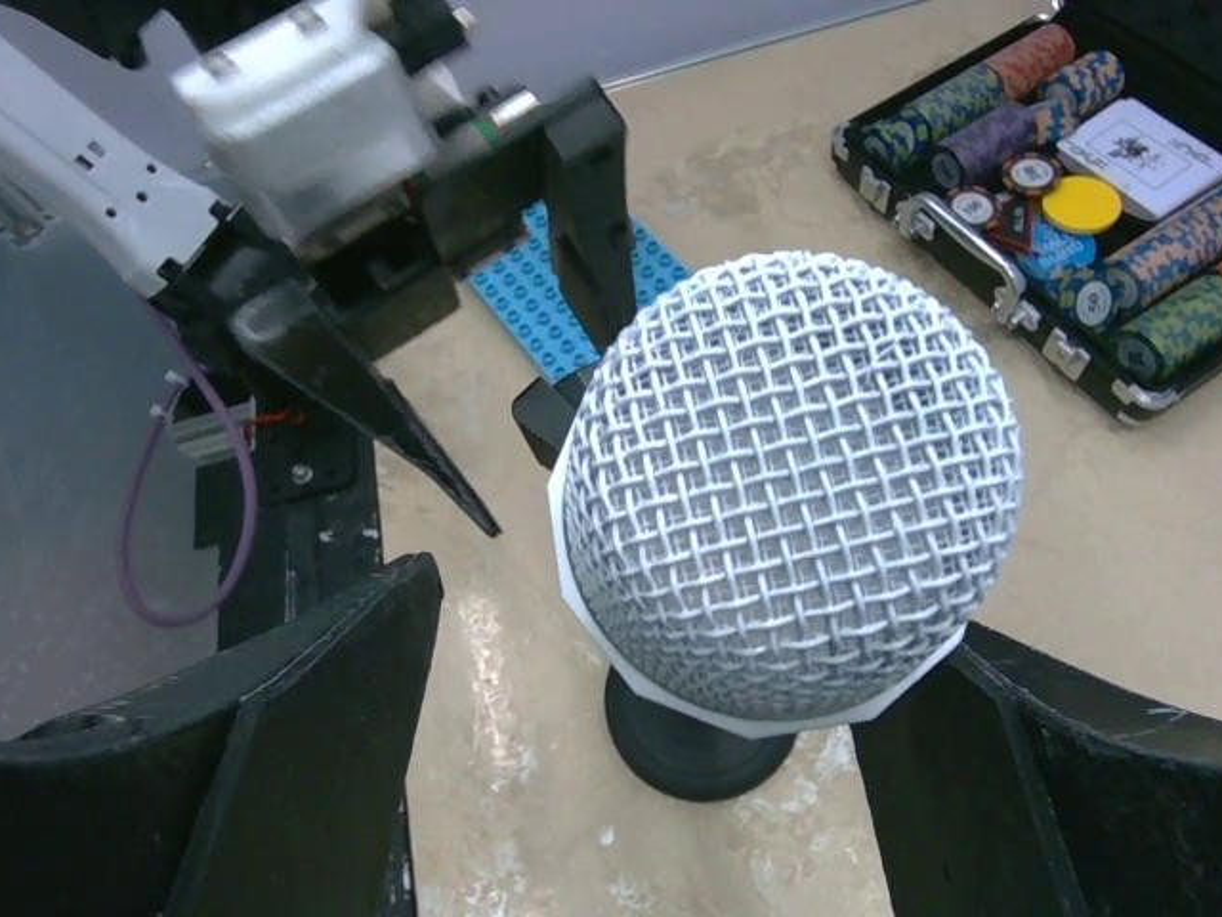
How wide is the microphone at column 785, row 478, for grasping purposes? Around 49 mm, I'd say.
